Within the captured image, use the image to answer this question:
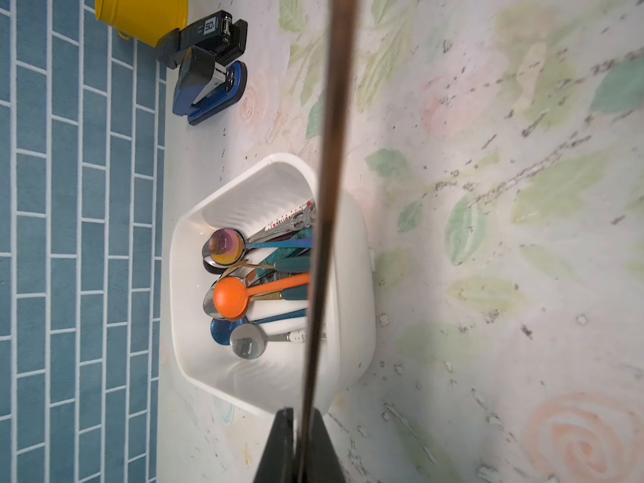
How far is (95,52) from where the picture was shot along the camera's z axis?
461mm

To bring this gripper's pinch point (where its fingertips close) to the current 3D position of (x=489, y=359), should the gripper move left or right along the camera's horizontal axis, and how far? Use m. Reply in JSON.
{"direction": "right", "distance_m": 0.098}

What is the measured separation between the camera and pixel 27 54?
0.398 m

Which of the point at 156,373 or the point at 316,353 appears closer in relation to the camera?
the point at 316,353

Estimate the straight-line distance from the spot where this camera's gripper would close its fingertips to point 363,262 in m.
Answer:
0.105

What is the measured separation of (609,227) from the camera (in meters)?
0.127

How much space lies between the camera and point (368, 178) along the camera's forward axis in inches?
8.11

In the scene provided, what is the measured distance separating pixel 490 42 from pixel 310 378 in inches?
7.37

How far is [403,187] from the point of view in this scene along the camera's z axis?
18.8 cm

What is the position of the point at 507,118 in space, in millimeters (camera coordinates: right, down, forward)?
(95, -59, 153)

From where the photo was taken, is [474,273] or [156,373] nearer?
[474,273]

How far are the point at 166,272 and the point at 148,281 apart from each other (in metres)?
0.044

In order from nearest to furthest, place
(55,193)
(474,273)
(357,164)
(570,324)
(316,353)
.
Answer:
(316,353) → (570,324) → (474,273) → (357,164) → (55,193)

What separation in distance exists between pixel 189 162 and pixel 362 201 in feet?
1.198

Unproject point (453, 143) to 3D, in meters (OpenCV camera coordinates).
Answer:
(0.076, -0.053, 0.169)

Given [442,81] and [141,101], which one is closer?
[442,81]

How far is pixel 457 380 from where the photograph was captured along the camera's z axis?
16.1 centimetres

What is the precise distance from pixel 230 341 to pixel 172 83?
0.497m

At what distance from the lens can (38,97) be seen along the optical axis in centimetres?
40.8

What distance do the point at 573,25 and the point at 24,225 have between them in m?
0.646

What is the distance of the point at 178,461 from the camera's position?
45.2 centimetres

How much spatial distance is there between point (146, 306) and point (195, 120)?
359 millimetres

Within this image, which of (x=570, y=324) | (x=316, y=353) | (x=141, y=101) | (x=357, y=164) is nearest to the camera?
(x=316, y=353)

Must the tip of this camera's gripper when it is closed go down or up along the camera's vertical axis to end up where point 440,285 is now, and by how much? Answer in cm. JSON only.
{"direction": "up", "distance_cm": 3.0}

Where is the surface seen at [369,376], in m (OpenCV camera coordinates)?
(0.034, 0.093, 0.198)

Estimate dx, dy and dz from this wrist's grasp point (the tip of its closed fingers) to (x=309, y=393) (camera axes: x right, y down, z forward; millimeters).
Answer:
(5, -20, -28)

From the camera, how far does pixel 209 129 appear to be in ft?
1.274
